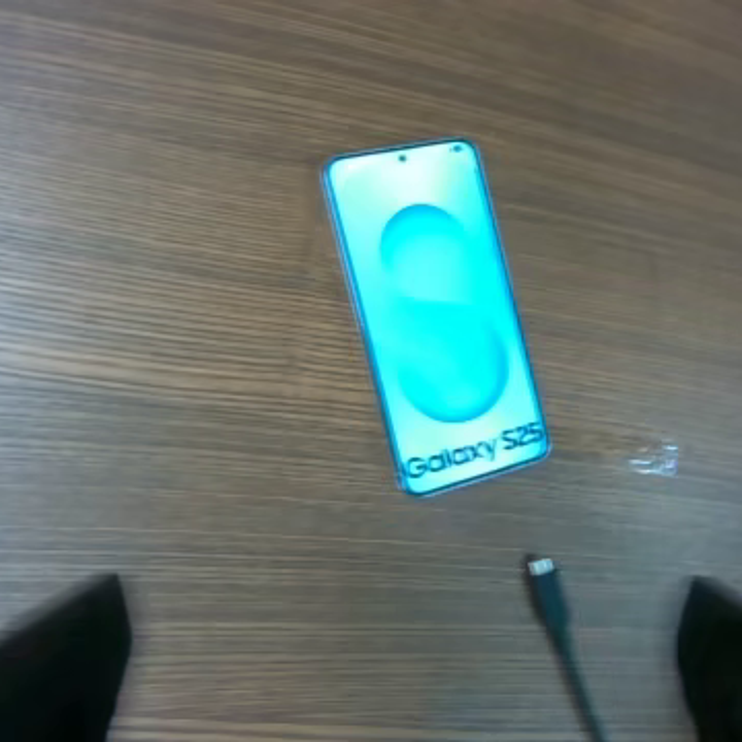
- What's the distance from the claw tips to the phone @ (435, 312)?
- Roughly 7.9 inches.
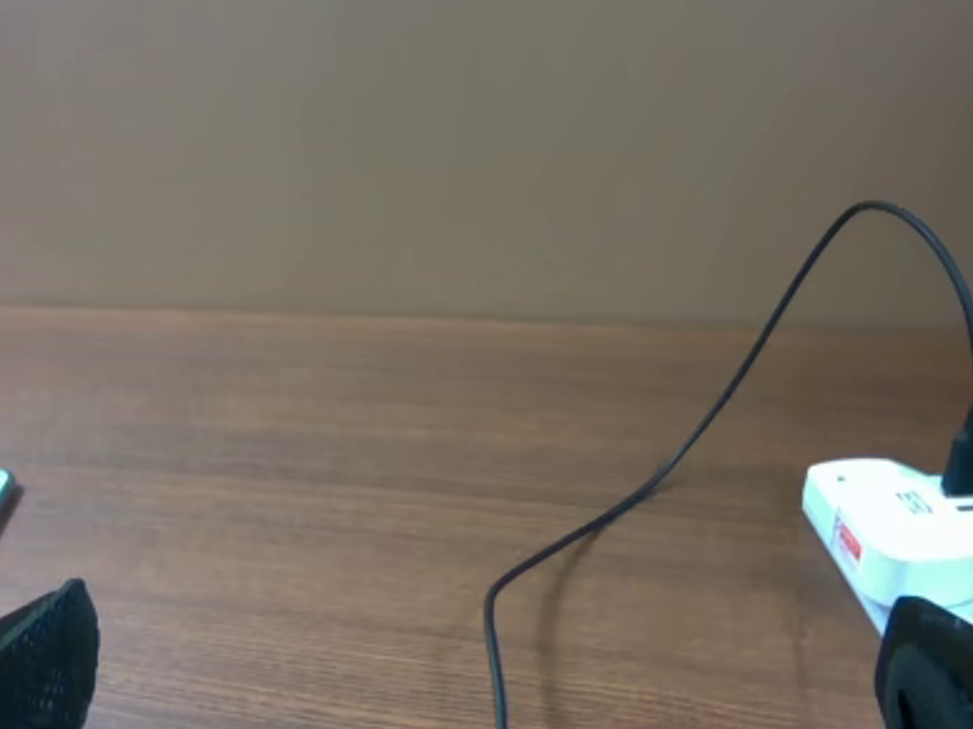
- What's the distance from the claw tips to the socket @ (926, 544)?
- Roughly 10.6 inches.
